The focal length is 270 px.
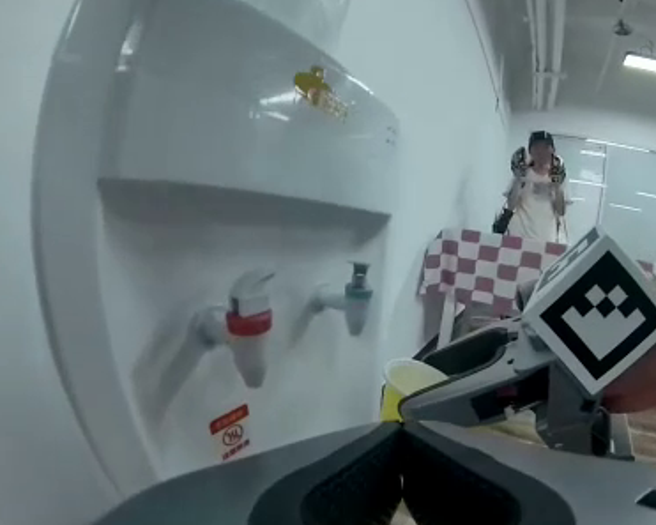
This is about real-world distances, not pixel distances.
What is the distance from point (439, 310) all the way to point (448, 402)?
1.410 metres

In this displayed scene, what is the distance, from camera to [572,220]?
252.8cm

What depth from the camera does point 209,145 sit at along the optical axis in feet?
0.408

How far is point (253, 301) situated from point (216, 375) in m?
0.079

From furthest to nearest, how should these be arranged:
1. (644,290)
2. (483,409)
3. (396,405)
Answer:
(396,405) > (483,409) > (644,290)

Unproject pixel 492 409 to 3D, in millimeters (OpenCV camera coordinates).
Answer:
(109, 101, 142)

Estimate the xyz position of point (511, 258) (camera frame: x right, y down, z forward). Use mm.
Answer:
(717, -30, 894)

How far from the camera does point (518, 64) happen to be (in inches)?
96.89

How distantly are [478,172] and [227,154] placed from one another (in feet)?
6.473

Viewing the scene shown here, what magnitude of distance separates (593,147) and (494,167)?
1.938 m

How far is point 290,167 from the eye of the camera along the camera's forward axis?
0.535 feet

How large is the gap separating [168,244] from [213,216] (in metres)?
0.029

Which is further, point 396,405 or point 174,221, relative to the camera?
point 396,405

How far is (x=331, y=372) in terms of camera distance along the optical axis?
280 millimetres

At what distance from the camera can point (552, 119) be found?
2589 mm

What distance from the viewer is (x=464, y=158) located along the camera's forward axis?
1.375 m

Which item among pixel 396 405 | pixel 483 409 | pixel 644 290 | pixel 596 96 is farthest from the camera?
pixel 596 96

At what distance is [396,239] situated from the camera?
0.908 meters

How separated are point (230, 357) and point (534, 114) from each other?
4.315 metres

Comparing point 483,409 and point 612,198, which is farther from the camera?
point 612,198

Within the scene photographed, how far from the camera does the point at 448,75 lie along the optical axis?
1.050 metres

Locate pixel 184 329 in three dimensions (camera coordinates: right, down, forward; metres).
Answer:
(-0.088, 0.038, 0.158)

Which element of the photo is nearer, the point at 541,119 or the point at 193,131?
the point at 193,131
